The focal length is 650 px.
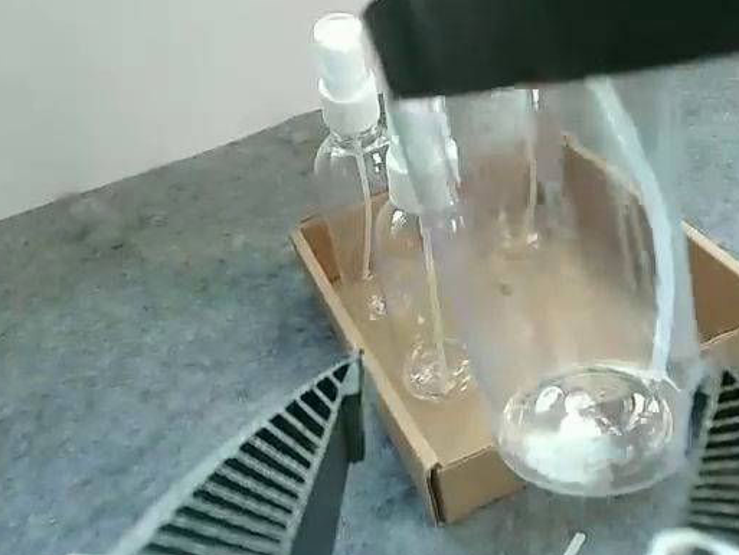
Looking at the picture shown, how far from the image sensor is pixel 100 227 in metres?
0.412

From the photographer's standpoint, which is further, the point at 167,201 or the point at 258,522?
the point at 167,201

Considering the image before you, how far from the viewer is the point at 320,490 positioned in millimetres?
102

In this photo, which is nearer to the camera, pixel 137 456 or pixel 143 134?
pixel 137 456

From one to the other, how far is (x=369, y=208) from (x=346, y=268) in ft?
0.170

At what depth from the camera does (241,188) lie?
42.2cm

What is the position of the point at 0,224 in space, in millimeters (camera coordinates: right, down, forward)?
(-237, -34, 431)

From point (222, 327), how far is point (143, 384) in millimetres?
45

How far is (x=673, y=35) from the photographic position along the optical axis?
4.6 centimetres

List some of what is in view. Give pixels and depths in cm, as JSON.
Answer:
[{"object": "box", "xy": [470, 487], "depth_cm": 22.5}]

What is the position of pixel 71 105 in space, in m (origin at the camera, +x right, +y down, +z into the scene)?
(-0.184, -0.106, 0.413)

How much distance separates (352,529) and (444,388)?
0.231ft

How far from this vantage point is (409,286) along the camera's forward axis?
243 mm

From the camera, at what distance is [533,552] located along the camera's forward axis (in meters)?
0.227

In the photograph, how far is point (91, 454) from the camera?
0.942 feet

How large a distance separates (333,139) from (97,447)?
168 mm

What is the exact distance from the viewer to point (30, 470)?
28.6 cm

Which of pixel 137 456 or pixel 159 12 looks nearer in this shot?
pixel 137 456
